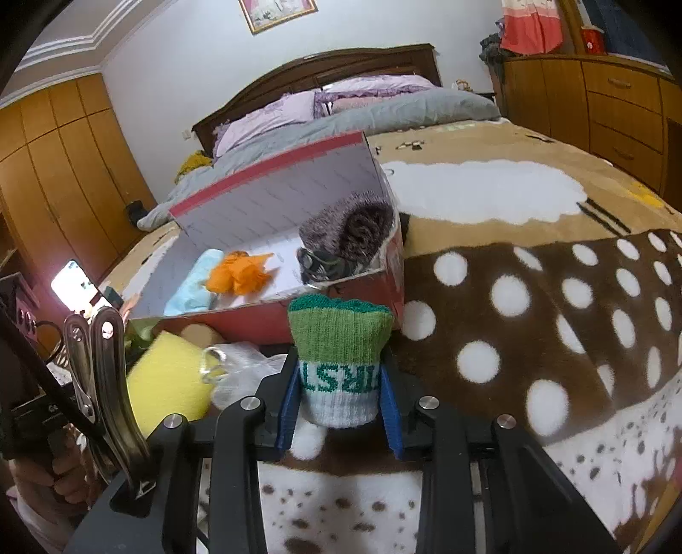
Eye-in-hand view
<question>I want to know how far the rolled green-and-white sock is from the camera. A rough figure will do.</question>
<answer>4 in</answer>
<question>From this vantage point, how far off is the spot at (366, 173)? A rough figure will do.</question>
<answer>10 in</answer>
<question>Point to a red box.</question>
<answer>(392, 272)</answer>
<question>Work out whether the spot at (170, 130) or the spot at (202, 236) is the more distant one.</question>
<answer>the spot at (170, 130)</answer>
